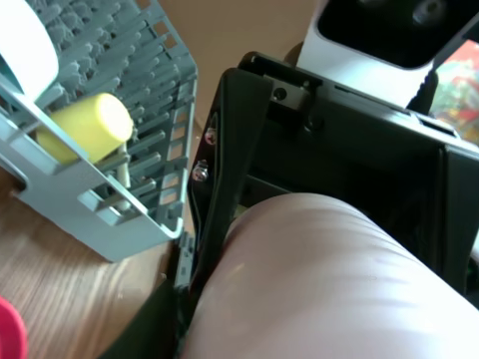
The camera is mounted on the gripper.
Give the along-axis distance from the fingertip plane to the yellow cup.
About 247 mm.
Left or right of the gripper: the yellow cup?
It's left for the yellow cup.
